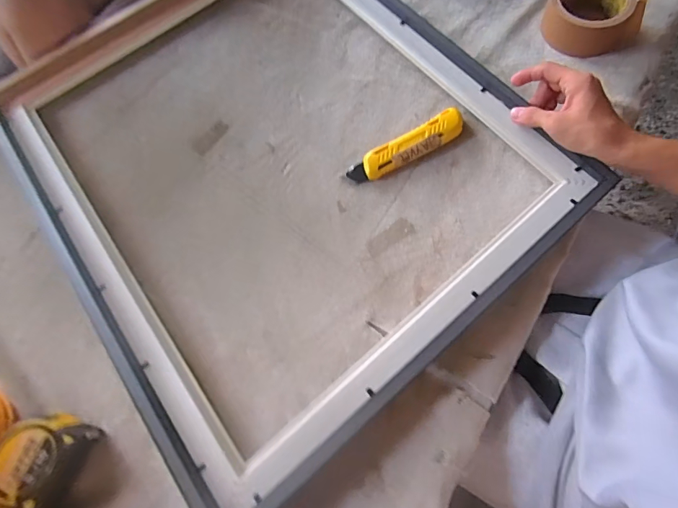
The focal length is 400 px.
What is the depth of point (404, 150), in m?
0.448
